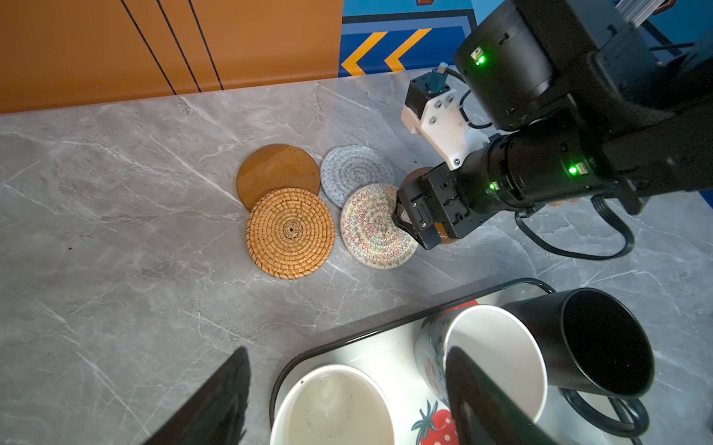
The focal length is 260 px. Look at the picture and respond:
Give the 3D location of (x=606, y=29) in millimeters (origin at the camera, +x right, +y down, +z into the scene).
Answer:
(126, -92, 132)

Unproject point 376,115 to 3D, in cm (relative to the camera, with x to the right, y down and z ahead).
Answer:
(3.1, -16.6, 42.2)

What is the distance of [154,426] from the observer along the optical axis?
0.240 metres

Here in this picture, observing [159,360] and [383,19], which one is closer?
[159,360]

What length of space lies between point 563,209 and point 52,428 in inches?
25.41

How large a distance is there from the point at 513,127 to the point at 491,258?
22.4cm

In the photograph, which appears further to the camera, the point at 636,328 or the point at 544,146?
the point at 636,328

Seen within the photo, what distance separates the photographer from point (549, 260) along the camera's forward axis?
36.5 cm

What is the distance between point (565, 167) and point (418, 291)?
0.203 metres

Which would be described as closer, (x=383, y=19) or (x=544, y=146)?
(x=544, y=146)

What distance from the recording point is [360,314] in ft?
0.993

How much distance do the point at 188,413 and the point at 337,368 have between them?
0.132 meters

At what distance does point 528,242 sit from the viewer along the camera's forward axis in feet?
1.214

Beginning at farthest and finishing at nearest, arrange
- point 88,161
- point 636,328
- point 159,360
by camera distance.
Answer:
1. point 88,161
2. point 159,360
3. point 636,328

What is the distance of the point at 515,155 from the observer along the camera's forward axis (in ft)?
0.626

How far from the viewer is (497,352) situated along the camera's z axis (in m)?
0.244

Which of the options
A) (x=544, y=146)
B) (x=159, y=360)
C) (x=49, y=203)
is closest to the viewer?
(x=544, y=146)

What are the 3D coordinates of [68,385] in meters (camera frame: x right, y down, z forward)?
(-0.277, 0.147, 0.241)

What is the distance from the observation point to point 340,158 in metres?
0.377

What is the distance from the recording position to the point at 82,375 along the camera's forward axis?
0.804 ft

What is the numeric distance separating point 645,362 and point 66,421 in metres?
0.515

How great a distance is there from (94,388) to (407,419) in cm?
30.8

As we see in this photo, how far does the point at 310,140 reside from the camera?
15.25 inches
